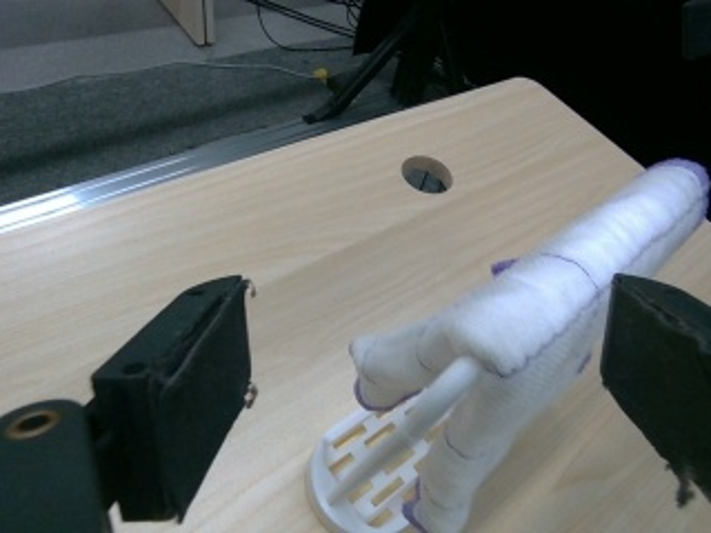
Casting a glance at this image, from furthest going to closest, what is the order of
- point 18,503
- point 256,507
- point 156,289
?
point 156,289
point 256,507
point 18,503

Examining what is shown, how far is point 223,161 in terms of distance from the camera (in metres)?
1.269

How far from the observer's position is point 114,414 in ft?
0.217

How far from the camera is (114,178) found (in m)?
1.173

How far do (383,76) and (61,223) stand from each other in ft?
4.692

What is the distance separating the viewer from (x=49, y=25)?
1.482 m

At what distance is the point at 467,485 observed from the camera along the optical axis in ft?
0.528

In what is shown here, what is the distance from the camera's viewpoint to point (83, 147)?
1.228m

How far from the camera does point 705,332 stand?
68mm

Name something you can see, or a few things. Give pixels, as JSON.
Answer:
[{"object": "white plastic rack", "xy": [372, 460]}]

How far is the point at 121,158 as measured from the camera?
4.038 feet

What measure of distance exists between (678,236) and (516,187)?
305mm

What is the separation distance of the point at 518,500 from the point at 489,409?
206mm

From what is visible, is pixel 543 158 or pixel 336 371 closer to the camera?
pixel 336 371

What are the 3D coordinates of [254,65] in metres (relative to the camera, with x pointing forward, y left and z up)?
(1.555, 0.318, 0.640)

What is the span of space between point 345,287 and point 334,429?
109 mm

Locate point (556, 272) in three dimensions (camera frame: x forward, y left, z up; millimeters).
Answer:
(129, -55, -2)
